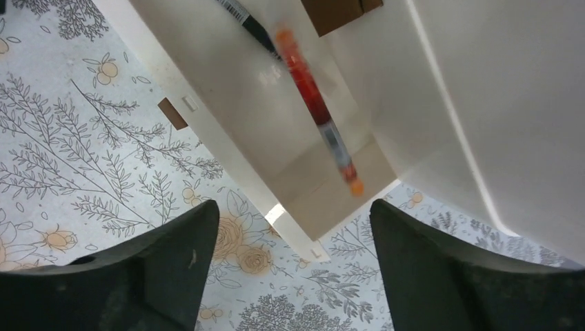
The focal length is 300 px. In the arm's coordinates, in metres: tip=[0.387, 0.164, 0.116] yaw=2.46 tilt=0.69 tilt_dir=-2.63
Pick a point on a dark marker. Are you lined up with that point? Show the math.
Dark marker: pixel (254, 25)
Spot straight below the gripper: (258, 160)
Gap right in the picture ≈ -0.001 m
Gap up in the picture ≈ 0.102 m
Picture right, in the arm's axes = (cos(yaw), sin(yaw)) = (cos(2.46), sin(2.46)) = (-0.777, 0.630)
Picture up, in the arm's axes = (-sin(yaw), cos(yaw)) = (-0.630, -0.777)
Move = gap right × picture right + gap up × picture up = -0.001 × (-0.777, 0.630) + 0.102 × (-0.630, -0.777) = (-0.063, -0.080) m
Goal = tip + move = (0.387, 0.164) + (-0.063, -0.080) = (0.324, 0.084) m
Length of the move = √((-0.063)² + (-0.080)²) = 0.102 m
Lined up (within 0.02 m)? 0.102 ≥ 0.02, so no
